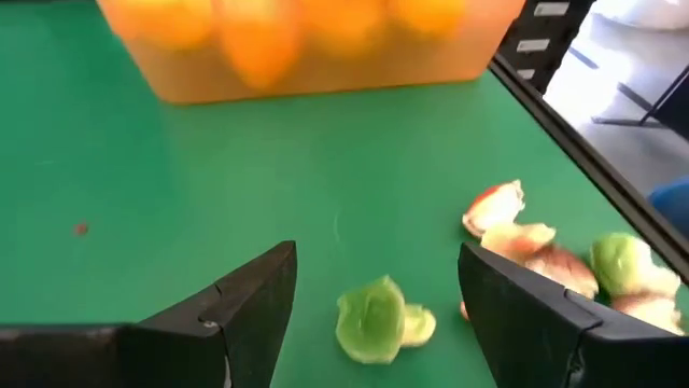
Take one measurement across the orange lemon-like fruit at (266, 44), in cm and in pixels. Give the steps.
Physical size ≈ 4.6 cm
Edges: (221, 44), (300, 44)
Apparent size = 300 − 221 = 79 px
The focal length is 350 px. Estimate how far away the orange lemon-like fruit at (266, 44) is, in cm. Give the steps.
Depth = focal length × physical size ÷ apparent size = 350 × 4.6 ÷ 79 = 20.4 cm
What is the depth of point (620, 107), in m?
1.71
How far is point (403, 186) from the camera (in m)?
0.19
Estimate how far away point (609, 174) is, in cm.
20.1
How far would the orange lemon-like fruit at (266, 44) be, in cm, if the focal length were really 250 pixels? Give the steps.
Depth = focal length × physical size ÷ apparent size = 250 × 4.6 ÷ 79 = 14.6 cm
